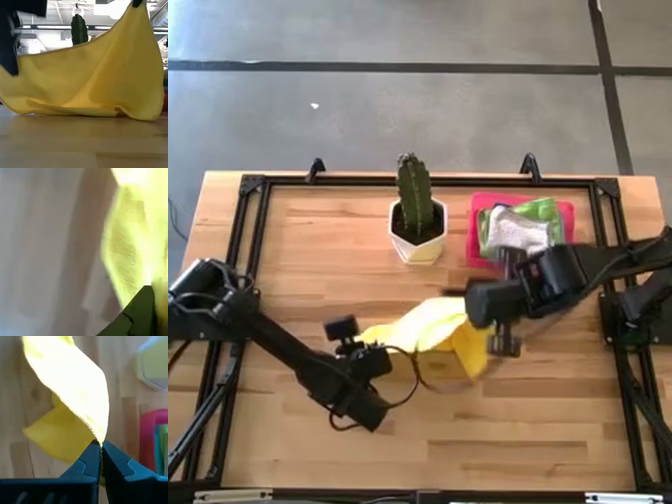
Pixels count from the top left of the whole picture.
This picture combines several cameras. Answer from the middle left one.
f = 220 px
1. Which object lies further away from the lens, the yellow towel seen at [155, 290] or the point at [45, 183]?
the point at [45, 183]
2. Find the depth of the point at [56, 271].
24.6 cm
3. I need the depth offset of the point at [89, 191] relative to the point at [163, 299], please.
13.5 cm
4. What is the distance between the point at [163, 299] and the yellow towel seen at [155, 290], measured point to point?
1.0 cm
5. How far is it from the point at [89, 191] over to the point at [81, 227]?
3.6 cm
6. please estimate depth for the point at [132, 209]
18.2 cm
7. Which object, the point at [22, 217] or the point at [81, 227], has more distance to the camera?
the point at [22, 217]
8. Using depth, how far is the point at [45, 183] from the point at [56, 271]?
9.8 cm
